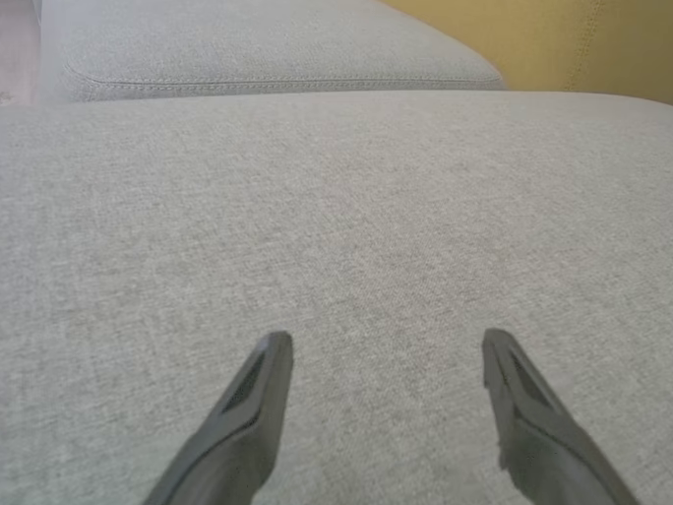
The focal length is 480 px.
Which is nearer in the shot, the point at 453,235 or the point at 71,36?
the point at 453,235

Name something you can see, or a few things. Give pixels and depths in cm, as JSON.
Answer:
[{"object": "back cushion", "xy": [522, 0], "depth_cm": 68.7}]

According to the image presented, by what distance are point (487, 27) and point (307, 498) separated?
31.54 inches

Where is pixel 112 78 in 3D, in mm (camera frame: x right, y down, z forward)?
(-206, -160, 483)

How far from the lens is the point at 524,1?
685 millimetres

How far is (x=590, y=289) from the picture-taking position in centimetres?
17.4

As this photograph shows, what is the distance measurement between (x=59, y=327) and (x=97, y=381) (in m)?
0.024

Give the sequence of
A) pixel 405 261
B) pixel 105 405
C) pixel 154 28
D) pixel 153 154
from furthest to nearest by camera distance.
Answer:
pixel 154 28 > pixel 153 154 > pixel 405 261 > pixel 105 405

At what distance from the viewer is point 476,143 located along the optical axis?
284mm

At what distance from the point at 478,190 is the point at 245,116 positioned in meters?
0.142

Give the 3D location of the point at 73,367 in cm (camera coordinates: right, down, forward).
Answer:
(-6.7, 2.9, 12.5)

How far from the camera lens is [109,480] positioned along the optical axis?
4.04 inches

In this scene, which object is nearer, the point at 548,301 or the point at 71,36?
the point at 548,301

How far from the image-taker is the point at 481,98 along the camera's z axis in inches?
15.58

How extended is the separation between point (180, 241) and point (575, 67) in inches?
25.82

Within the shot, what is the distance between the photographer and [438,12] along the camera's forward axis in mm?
856

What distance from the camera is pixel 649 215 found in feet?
0.762

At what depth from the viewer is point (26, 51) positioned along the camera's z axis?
164.4cm
